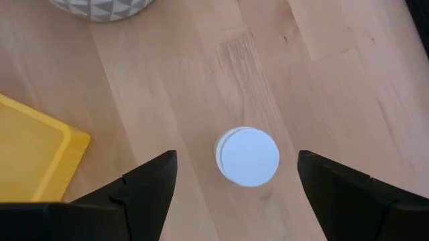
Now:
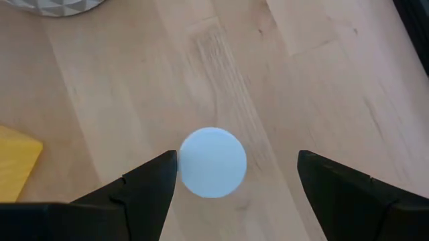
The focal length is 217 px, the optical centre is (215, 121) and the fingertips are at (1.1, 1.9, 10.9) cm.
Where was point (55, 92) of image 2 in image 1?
[100, 90]
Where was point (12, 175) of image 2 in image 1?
[65, 162]
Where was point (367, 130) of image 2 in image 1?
[379, 131]
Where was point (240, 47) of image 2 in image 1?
[267, 52]
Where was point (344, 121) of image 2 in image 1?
[359, 122]
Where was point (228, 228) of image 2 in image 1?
[252, 216]
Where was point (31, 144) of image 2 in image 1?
[80, 135]
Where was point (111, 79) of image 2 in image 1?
[149, 79]
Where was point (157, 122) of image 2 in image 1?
[190, 119]
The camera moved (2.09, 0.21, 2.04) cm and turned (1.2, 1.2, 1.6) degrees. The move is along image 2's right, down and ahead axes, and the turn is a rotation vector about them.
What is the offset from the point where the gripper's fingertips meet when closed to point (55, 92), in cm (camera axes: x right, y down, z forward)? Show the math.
Same point in image 1: (100, 90)
Lens distortion: small
Corrected for the turn = (100, 90) rotated by (-1.2, -1.2, -1.6) degrees = (94, 98)
Parallax in x = 94 - 55 = 39 px
Pixels from centre = 94 - 215 = -121 px
Depth = (focal length * move right - pixels from centre * move ahead) / parallax = (217 * 2.09 - (-121) * 2.04) / 39 = (453.53 - (-246.84)) / 39 = 700.37 / 39 = 18.0 cm
Right of the camera: about -13.5 cm
Down from the camera: about -2.4 cm
From the fingertips = (right, down, depth) - fingertips = (-13.5, -2.4, 18.0) - (1.1, 1.9, 10.9) = (-14.6, -4.3, 7.1) cm
Between the fingers? no
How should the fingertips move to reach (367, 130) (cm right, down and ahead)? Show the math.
Same point in image 1: (379, 131)
Lens distortion: small
Corrected for the turn = (379, 131) rotated by (-1.2, -1.2, -1.6) degrees = (372, 131)
Parallax in x = 372 - 367 = 5 px, too small to triangulate
Estimated depth: about 18.8 cm
Right of the camera = (x - centre x) * depth / focal length = (367 - 215) * 18.8 / 217 = 13.2 cm
Down from the camera = (y - centre y) * depth / focal length = (130 - 121) * 18.8 / 217 = 0.8 cm
From the fingertips = (right, down, depth) - fingertips = (13.2, 0.8, 18.8) - (1.1, 1.9, 10.9) = (12.1, -1.1, 7.9) cm
Between the fingers? no
